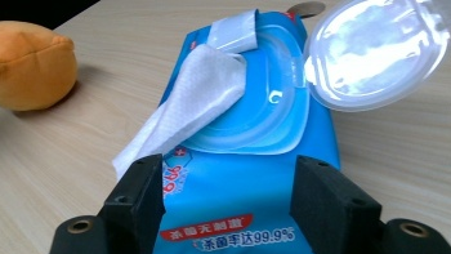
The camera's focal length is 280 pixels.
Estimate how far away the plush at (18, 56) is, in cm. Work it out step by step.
Real size ≈ 10.6 cm
Edges: (18, 22), (18, 110)
Size in the image = 110 - 22 = 88 px
Depth = focal length * real size / size in the image = 280 * 10.6 / 88 = 33.7 cm
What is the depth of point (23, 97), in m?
0.35
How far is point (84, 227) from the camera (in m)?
0.07
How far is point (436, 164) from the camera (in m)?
0.18
